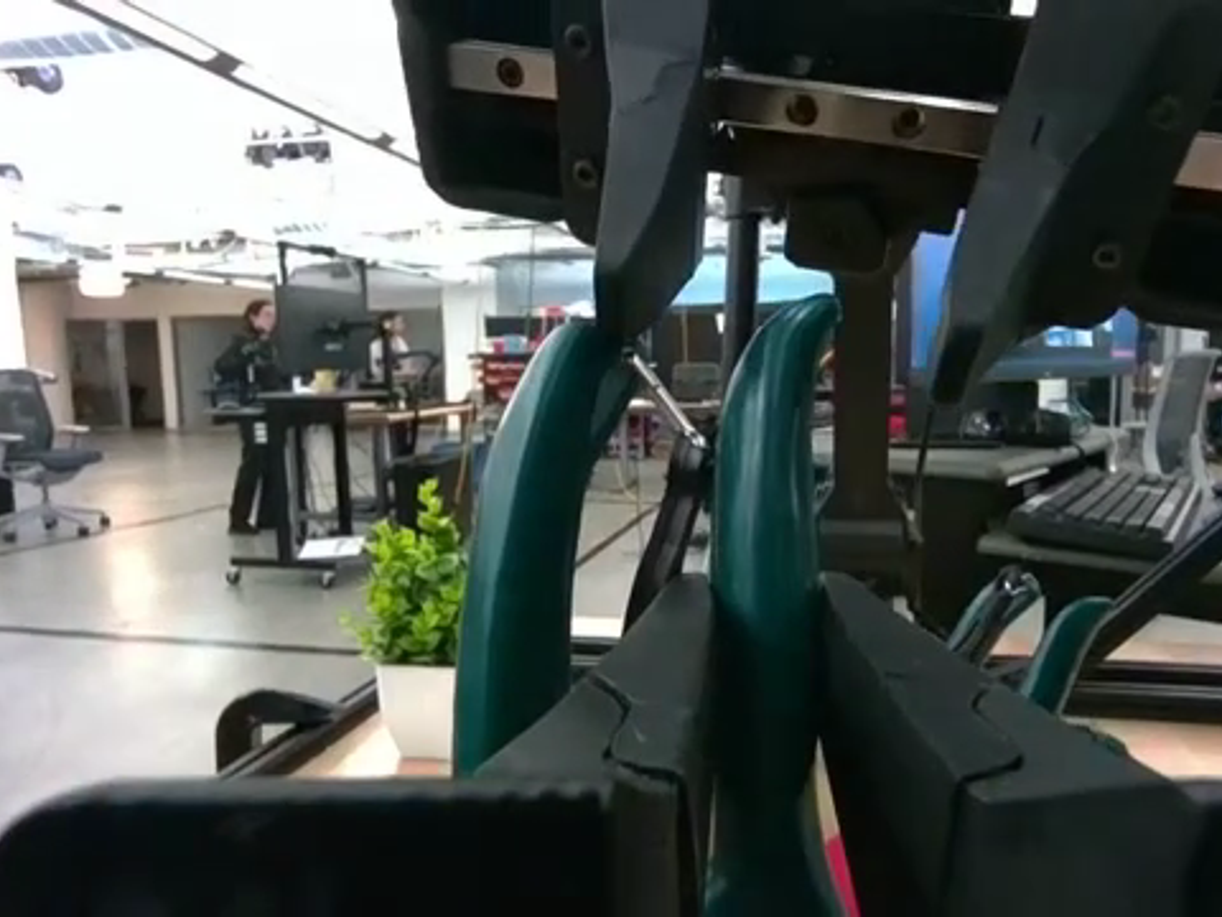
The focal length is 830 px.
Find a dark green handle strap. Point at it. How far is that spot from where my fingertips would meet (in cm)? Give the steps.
Where the fingertips would meet: pixel (765, 611), depth ≈ 11.0 cm
Dark green handle strap: pixel (576, 383), depth ≈ 10.4 cm
Ahead = object depth − fingertip depth = 10.4 − 11.0 = -0.6 cm
Right of the fingertips ≈ -2.4 cm
Down from the fingertips ≈ -3.0 cm
Straight-line distance = √(ahead² + right² + down²) = √((-0.6)² + (-2.4)² + (-3.0)²) = 3.9 cm
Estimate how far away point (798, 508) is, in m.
0.096
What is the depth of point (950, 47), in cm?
15.4
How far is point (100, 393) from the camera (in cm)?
559.4
